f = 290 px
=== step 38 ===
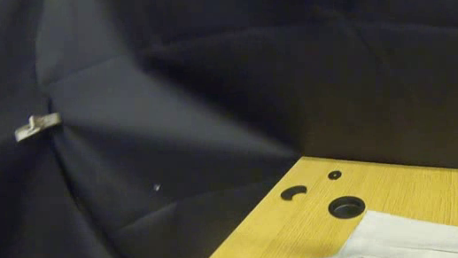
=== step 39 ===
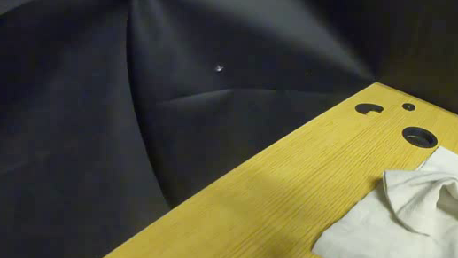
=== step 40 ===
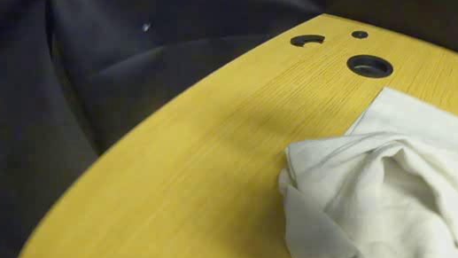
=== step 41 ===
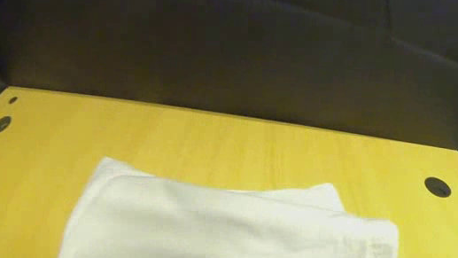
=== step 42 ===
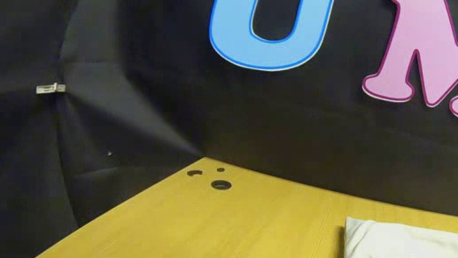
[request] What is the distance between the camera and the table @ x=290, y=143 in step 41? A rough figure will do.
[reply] 0.43 meters
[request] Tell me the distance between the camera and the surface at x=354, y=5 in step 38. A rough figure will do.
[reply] 0.28 meters
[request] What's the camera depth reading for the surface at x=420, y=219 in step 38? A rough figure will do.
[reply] 0.28 meters
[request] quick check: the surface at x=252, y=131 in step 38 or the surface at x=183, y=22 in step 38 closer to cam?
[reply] the surface at x=183, y=22 in step 38
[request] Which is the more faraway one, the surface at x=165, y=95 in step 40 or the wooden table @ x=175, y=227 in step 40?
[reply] the surface at x=165, y=95 in step 40
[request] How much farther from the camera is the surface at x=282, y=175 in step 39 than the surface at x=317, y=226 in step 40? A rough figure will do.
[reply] 0.16 meters
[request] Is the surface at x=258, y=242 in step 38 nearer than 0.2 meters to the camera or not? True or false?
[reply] false
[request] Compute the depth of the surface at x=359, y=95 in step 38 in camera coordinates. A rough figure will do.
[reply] 0.36 meters
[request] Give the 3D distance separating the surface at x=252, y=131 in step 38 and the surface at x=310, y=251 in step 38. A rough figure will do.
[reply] 0.28 meters
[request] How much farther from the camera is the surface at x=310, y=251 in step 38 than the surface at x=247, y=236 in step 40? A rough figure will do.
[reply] 0.15 meters
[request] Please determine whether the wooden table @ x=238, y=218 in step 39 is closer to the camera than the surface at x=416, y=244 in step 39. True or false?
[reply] false
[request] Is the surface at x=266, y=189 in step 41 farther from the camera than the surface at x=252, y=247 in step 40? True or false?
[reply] true
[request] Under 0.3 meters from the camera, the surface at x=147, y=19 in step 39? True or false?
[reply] false
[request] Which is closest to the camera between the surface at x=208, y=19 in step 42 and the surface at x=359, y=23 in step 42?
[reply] the surface at x=359, y=23 in step 42
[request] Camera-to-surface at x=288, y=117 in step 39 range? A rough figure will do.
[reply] 0.62 meters
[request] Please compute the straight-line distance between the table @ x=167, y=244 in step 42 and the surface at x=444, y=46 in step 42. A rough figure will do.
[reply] 0.73 meters
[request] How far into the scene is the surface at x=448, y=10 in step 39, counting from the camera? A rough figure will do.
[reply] 0.28 meters
